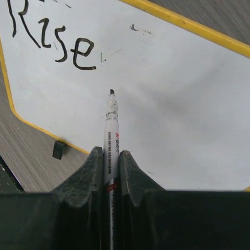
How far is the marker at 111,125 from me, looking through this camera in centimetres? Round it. 15 cm
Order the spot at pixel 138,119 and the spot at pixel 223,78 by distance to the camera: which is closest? the spot at pixel 223,78
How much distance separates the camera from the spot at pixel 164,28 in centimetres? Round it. 15 cm
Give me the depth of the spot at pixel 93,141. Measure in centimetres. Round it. 28 cm
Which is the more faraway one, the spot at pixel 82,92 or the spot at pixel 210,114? the spot at pixel 82,92
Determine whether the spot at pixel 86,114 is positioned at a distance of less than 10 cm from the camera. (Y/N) N
